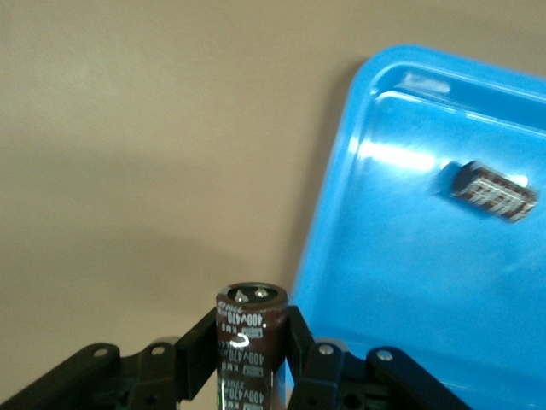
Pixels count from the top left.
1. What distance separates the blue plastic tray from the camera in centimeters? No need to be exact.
26
